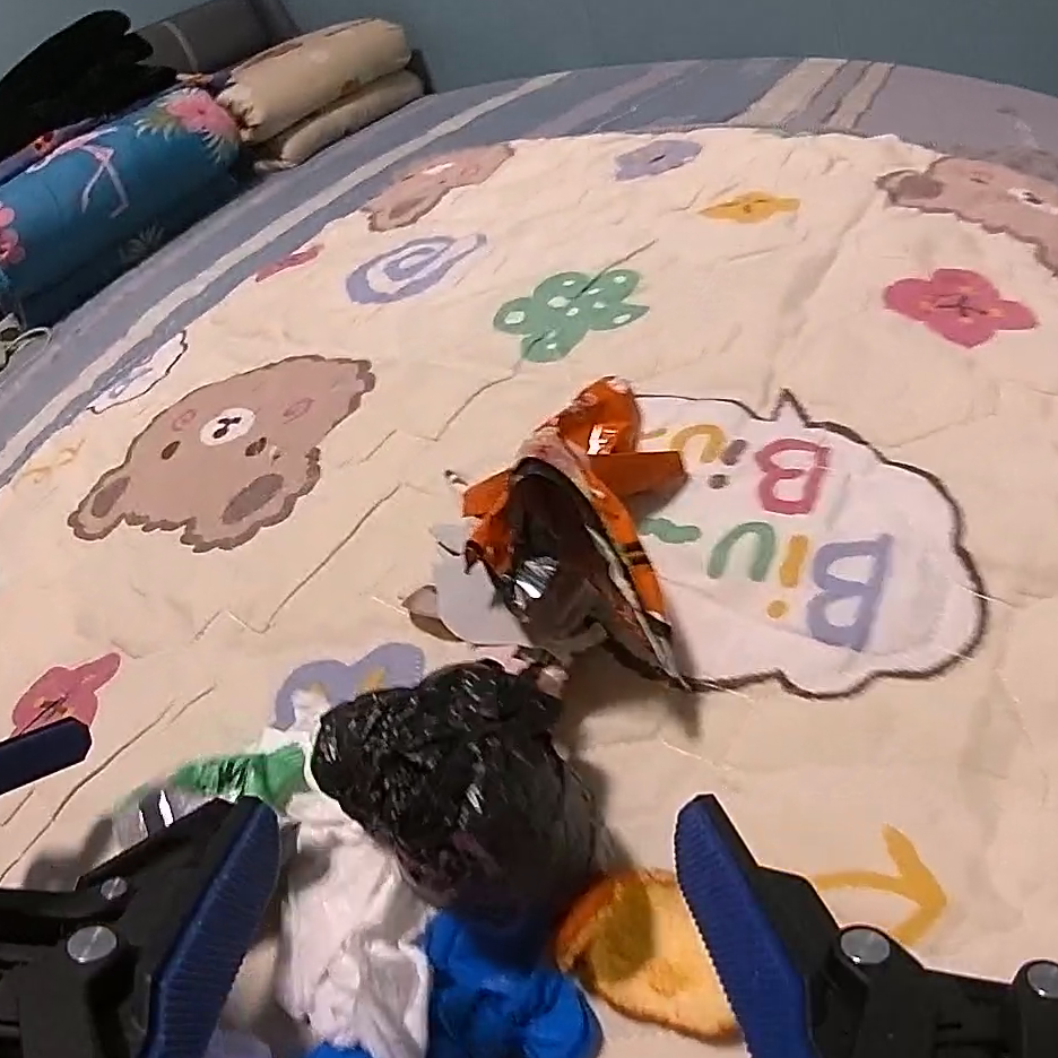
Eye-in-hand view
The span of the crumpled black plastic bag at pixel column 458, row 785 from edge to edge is 2 in.
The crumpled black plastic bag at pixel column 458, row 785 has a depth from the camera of 6 in.
